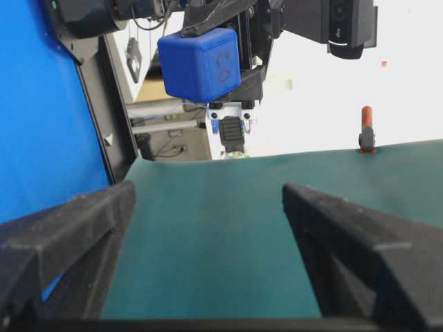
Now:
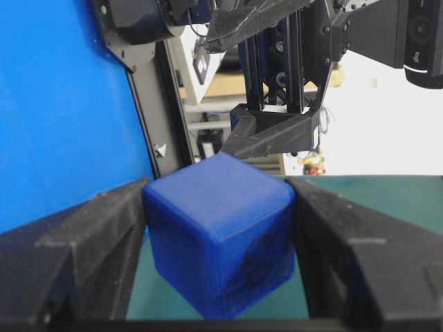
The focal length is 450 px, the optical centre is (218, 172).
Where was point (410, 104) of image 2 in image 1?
[323, 102]
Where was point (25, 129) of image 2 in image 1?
out of view
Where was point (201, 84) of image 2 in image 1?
[135, 82]
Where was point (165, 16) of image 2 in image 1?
[111, 10]
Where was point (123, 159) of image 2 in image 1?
[77, 146]
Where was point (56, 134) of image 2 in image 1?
[19, 118]
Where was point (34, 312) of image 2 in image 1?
on the gripper
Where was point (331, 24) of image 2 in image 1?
[271, 7]
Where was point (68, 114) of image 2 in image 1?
[28, 100]
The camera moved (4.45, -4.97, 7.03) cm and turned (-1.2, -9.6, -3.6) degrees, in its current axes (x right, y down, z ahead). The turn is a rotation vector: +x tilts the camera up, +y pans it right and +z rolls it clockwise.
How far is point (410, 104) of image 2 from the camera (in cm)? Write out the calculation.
In image 1: (323, 102)
Lens distortion: small
Corrected for the turn = (323, 102) rotated by (1.2, 9.6, 3.6) degrees = (412, 98)
Shift in y = 98 - 104 = -6 px, too small to triangulate
Depth ≈ 297.8 cm
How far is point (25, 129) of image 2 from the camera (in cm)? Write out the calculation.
In image 1: out of view, so can't triangulate
Depth ≈ 48.9 cm
